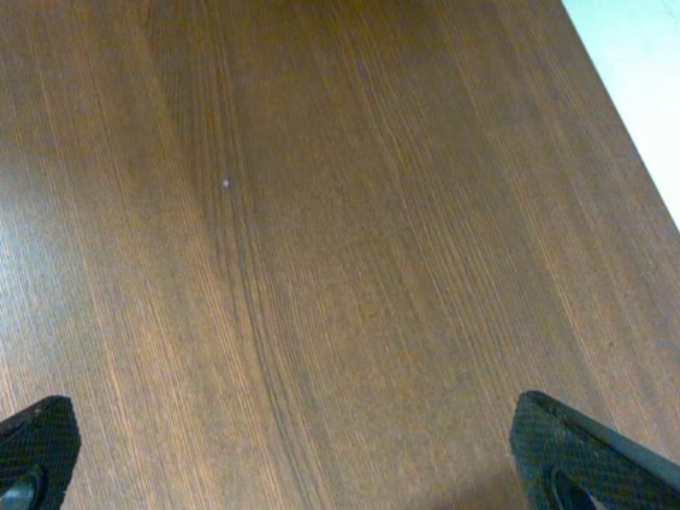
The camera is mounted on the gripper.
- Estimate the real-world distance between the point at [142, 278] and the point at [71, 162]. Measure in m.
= 0.118
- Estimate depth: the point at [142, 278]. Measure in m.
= 0.355
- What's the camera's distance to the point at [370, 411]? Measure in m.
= 0.367
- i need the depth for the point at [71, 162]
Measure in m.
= 0.365
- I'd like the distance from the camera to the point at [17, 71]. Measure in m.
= 0.374
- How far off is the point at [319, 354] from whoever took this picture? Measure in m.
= 0.369
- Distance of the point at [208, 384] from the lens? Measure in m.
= 0.347
